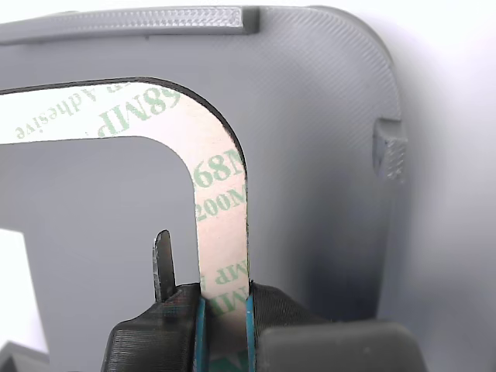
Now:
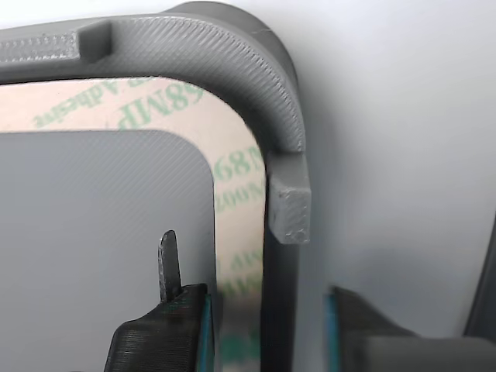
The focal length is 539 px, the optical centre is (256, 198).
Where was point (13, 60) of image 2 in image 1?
[186, 22]
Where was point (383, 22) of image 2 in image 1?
[463, 34]
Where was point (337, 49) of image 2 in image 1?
[427, 53]
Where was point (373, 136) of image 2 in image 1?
[453, 127]
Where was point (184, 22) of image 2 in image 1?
[317, 13]
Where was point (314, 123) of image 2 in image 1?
[406, 113]
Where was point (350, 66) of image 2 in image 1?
[437, 68]
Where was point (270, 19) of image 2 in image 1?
[375, 25]
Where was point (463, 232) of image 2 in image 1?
out of view
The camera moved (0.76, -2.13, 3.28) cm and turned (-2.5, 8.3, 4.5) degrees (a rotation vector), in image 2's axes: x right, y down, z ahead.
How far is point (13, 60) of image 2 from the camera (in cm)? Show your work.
In image 1: (186, 22)
Lens distortion: too large to triangulate
Depth by eye ~ 9.1 cm
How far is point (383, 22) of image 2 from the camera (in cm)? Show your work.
In image 1: (463, 34)
Lens distortion: too large to triangulate
Depth by eye ~ 15.6 cm
